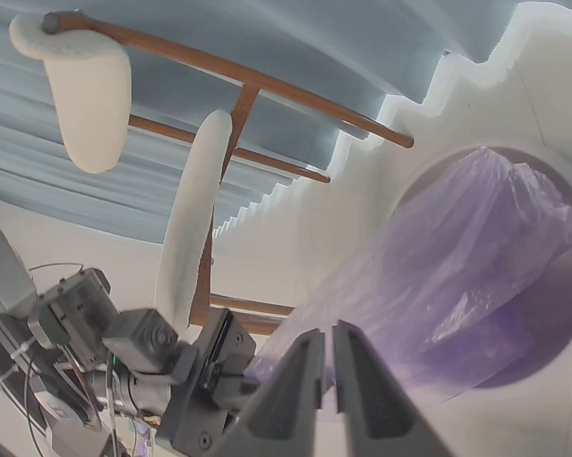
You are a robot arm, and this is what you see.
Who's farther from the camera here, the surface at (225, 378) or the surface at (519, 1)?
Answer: The surface at (519, 1).
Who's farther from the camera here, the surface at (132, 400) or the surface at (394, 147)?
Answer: The surface at (394, 147).
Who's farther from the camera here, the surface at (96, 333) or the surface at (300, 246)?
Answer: The surface at (300, 246).
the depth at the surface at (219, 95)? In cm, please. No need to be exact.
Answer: Around 68 centimetres.
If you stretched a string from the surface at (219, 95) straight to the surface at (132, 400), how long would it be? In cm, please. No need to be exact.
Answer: Around 70 centimetres.
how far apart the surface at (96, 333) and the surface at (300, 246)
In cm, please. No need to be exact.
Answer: Around 83 centimetres.
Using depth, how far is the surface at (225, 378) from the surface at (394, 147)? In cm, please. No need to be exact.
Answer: Around 64 centimetres.
